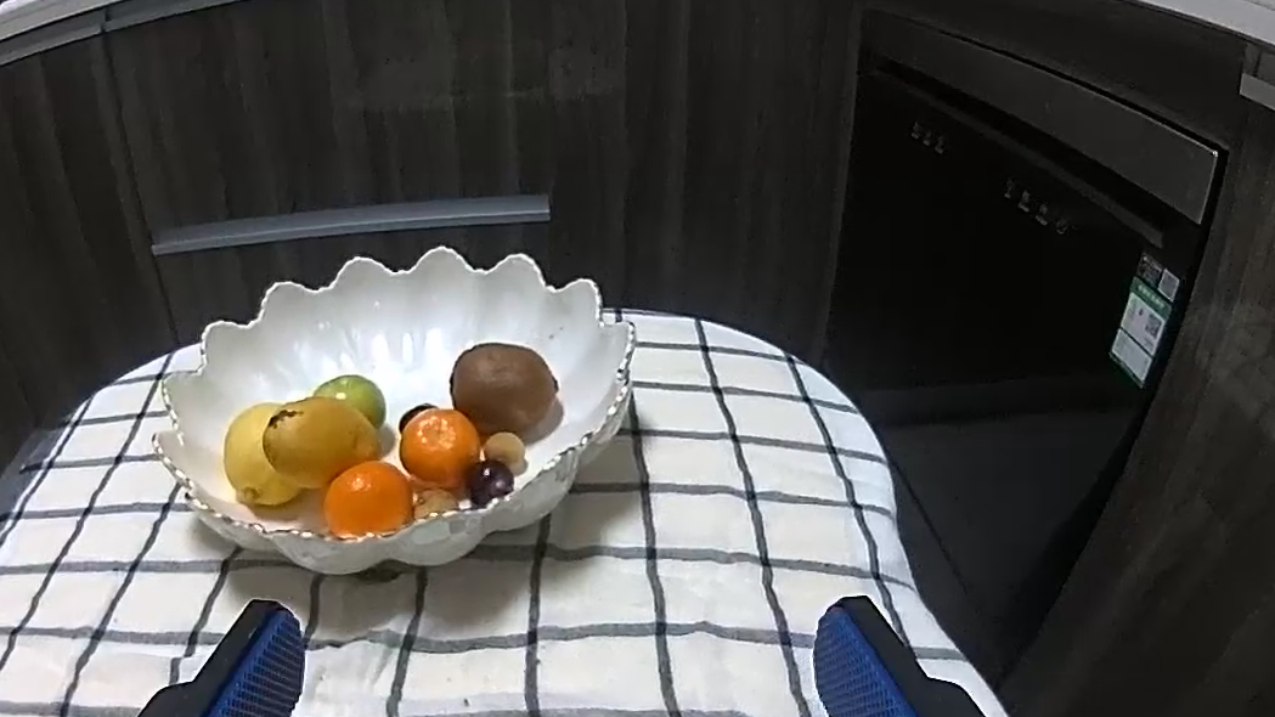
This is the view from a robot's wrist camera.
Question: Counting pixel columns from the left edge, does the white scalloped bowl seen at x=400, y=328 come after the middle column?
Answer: no

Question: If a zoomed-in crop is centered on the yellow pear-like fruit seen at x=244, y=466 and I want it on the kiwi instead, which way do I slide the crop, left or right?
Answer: right

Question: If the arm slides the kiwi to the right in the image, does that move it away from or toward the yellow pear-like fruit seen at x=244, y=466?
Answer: away from

